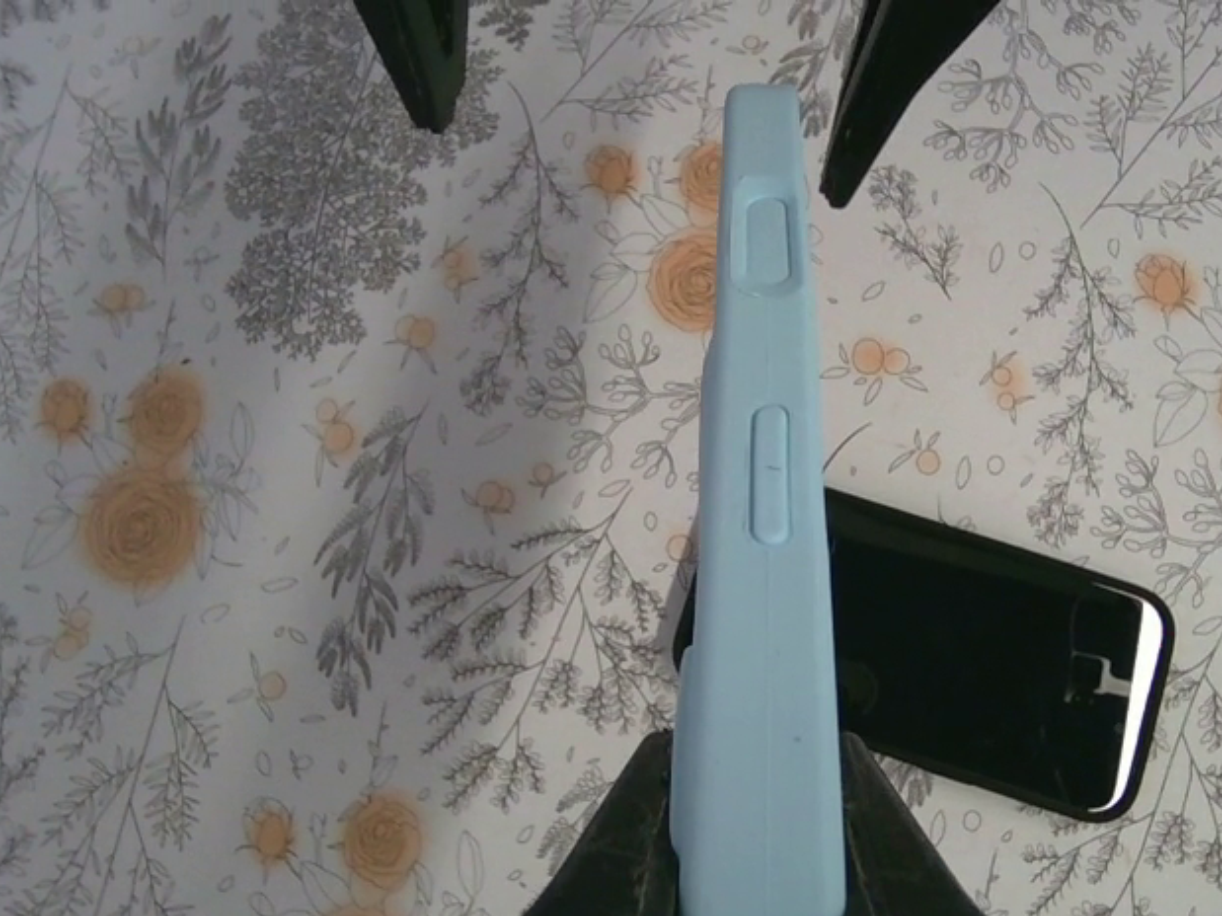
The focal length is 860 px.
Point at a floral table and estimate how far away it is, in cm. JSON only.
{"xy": [194, 395], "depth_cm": 31.2}
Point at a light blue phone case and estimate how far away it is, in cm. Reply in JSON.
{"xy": [759, 496], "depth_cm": 8.3}
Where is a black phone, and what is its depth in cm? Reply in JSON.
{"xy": [984, 674], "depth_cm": 27.1}
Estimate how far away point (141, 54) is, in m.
0.337
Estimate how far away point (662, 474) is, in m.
0.297
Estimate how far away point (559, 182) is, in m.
0.318
